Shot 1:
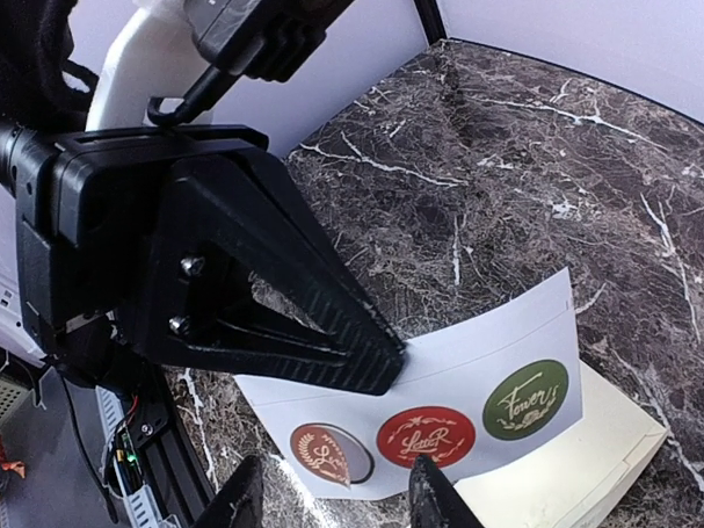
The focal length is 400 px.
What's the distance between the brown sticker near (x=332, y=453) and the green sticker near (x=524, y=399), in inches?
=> 2.7 inches
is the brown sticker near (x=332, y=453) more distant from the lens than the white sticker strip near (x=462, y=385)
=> Yes
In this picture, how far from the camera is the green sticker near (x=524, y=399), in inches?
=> 4.4 inches
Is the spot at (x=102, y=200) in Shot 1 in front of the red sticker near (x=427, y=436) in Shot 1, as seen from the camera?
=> Yes
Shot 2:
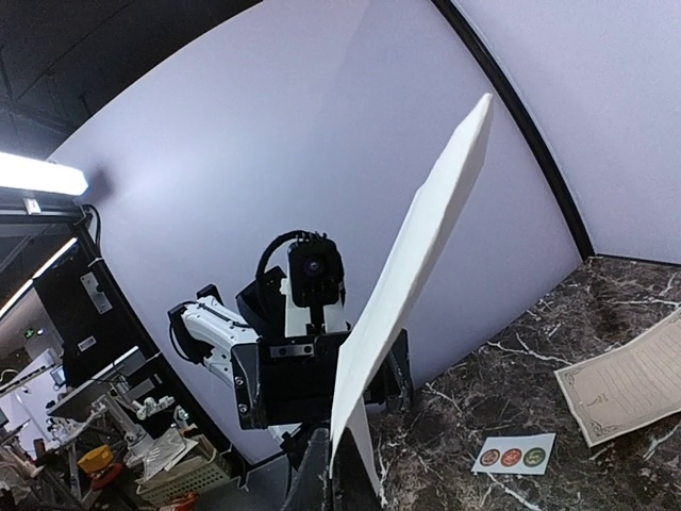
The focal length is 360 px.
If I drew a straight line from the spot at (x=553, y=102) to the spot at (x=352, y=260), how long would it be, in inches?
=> 22.2 inches
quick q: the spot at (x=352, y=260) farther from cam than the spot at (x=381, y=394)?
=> Yes
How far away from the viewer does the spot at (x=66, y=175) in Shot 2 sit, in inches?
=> 23.0 inches
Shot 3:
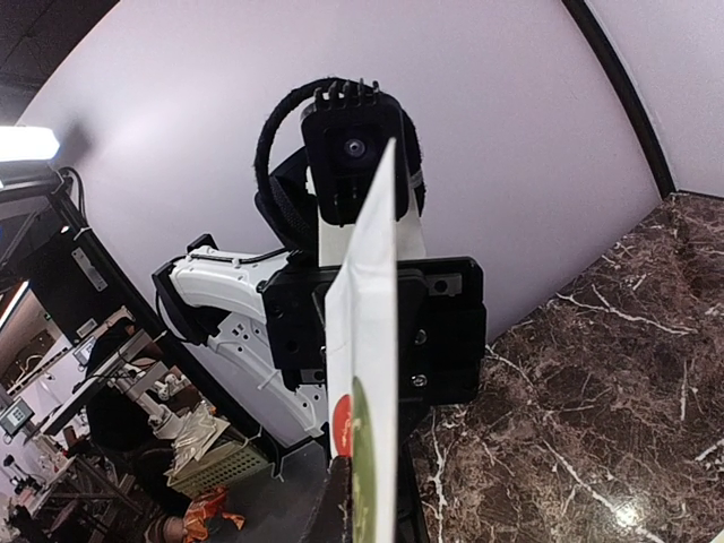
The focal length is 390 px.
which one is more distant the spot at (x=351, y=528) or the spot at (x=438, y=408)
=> The spot at (x=438, y=408)
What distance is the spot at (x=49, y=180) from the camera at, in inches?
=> 21.3 inches
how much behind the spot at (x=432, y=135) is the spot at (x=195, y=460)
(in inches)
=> 4.4 inches
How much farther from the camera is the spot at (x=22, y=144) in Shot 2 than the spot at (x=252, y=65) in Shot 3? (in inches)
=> 66.3 inches
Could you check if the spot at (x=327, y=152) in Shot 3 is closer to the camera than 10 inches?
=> Yes
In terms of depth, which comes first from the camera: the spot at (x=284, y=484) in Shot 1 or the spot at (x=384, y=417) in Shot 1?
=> The spot at (x=384, y=417) in Shot 1
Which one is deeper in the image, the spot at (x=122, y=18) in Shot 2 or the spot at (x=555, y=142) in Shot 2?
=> The spot at (x=122, y=18) in Shot 2
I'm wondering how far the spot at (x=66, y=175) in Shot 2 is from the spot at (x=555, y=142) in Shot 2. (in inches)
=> 41.6 inches
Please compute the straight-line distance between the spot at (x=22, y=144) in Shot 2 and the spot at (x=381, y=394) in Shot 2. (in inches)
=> 137.4 inches
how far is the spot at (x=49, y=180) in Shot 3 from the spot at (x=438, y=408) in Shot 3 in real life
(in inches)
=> 31.3 inches
